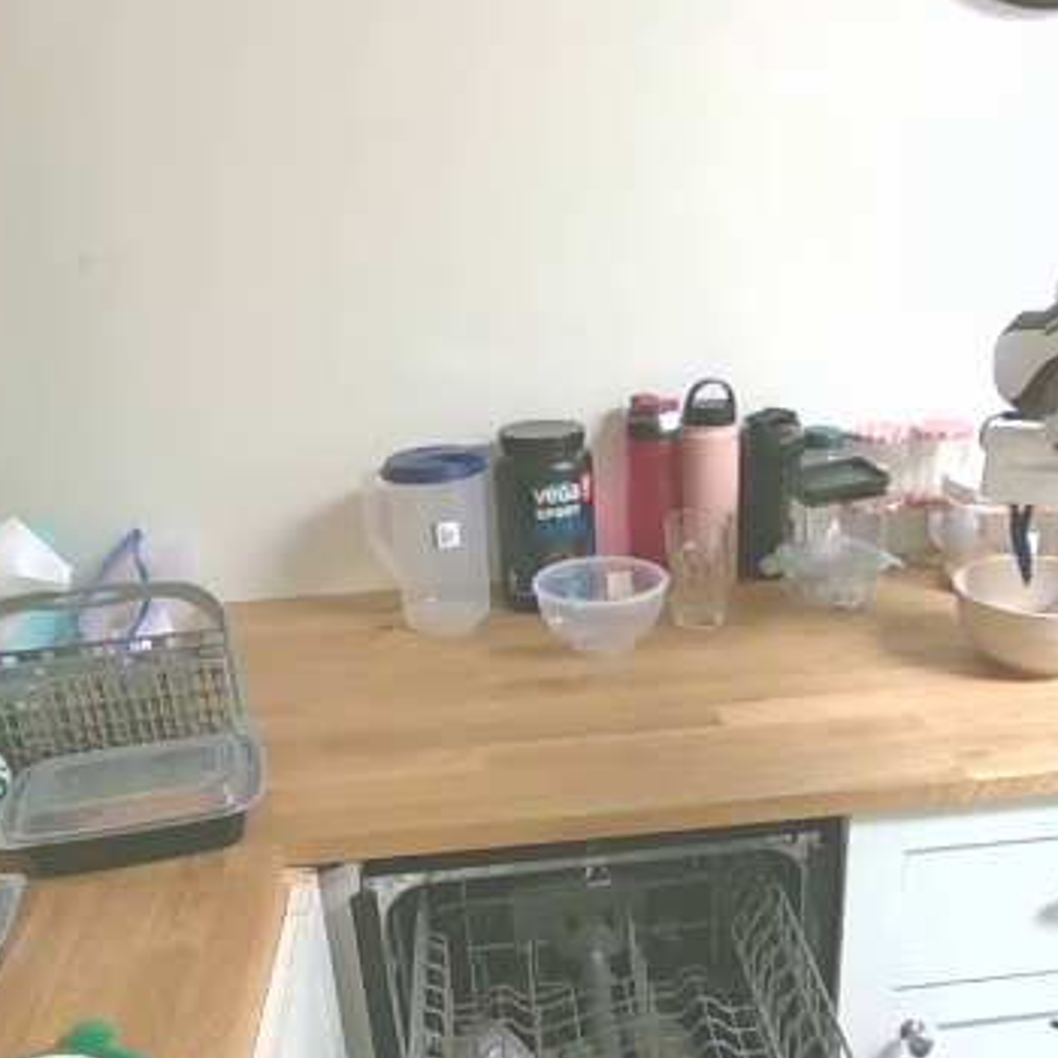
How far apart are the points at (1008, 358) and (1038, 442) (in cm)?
17.9
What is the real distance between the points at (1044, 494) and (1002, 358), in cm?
21.5
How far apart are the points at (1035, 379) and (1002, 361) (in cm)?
4.7
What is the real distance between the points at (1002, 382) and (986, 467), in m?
0.18
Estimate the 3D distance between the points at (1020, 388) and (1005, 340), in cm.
5.1
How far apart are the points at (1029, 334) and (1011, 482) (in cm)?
23.6
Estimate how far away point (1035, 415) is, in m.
1.10
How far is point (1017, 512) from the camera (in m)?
1.29
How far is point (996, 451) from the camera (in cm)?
126.6
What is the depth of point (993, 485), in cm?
128.2
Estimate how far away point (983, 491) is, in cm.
128.9
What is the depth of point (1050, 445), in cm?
123.5
